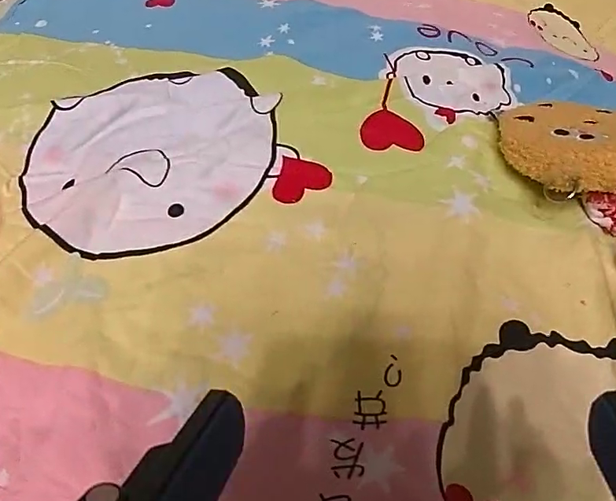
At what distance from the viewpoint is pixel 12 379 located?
0.536 feet

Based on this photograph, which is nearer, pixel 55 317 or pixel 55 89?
pixel 55 317

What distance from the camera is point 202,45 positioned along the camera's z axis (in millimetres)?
324

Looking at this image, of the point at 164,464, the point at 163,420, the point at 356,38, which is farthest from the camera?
the point at 356,38

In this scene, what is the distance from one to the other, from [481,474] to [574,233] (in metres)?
0.160

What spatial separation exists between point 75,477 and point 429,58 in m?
0.356

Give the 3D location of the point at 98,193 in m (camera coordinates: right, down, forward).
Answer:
(-0.108, -0.029, 0.229)

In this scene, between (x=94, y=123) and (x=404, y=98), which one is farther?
(x=404, y=98)

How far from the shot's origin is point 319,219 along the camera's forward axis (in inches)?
9.33

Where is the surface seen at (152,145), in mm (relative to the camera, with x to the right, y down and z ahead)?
(-88, -56, 253)

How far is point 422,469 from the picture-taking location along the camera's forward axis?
0.524ft

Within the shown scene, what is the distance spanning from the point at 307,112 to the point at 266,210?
0.085 meters

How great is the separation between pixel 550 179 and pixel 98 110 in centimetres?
26.4

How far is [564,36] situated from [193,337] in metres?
0.519

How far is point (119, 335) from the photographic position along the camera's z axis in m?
0.184

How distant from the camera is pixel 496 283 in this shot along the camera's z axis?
8.70 inches

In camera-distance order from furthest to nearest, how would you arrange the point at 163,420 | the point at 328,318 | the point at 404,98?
1. the point at 404,98
2. the point at 328,318
3. the point at 163,420

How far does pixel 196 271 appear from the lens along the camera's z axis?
210 millimetres

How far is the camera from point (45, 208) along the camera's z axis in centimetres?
21.8

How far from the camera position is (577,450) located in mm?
166

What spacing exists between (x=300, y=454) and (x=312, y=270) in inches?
3.29

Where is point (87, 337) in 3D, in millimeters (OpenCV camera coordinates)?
(-92, 33, 181)

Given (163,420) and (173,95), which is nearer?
(163,420)
